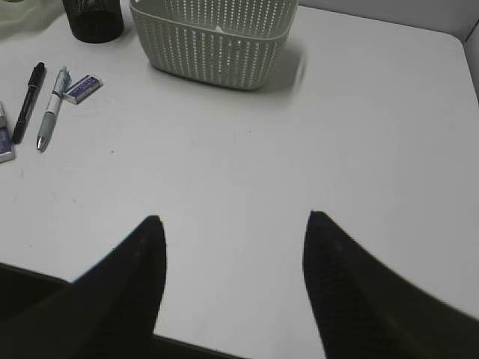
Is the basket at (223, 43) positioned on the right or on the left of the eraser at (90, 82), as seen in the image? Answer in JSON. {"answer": "right"}
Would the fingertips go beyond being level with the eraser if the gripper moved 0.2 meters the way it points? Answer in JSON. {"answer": false}
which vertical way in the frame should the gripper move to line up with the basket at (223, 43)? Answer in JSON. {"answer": "up"}
